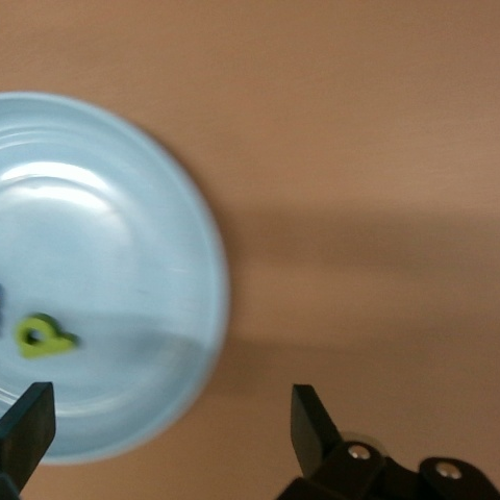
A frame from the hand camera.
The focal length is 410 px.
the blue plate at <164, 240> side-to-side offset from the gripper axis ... left: 0.8 cm
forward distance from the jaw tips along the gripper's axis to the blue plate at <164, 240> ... 6.2 cm
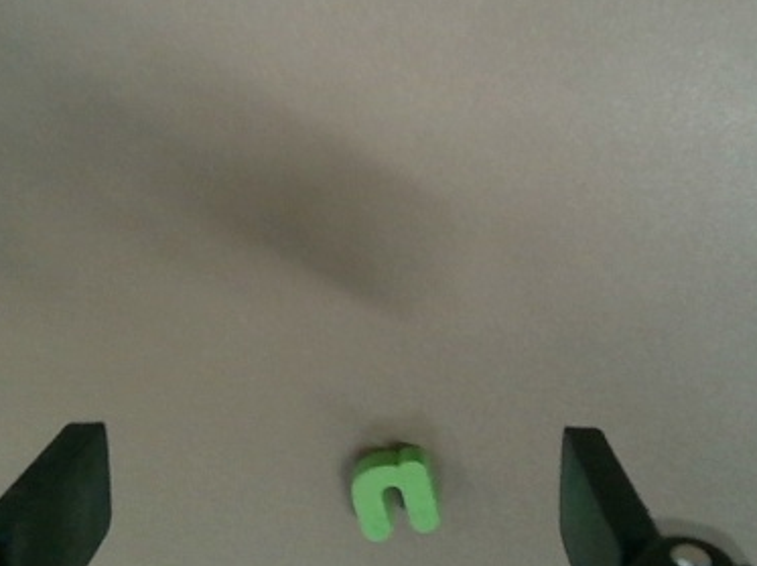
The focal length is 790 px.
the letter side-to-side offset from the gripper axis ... right: 1.2 cm
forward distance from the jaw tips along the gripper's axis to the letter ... 5.8 cm
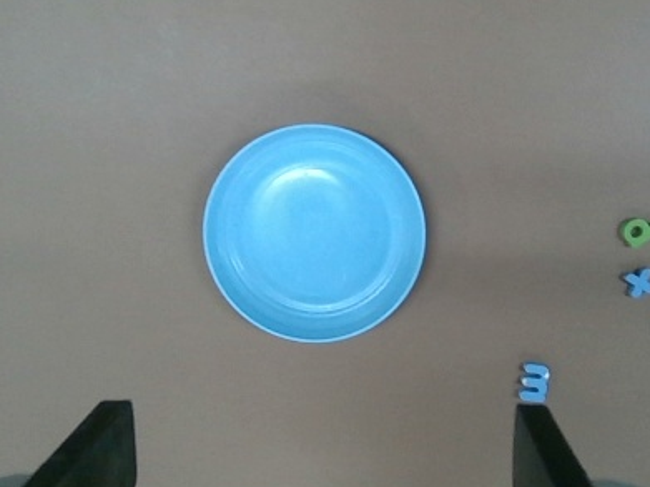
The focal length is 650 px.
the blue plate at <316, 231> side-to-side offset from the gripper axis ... left: 3.5 cm
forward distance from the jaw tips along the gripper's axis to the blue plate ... 43.6 cm
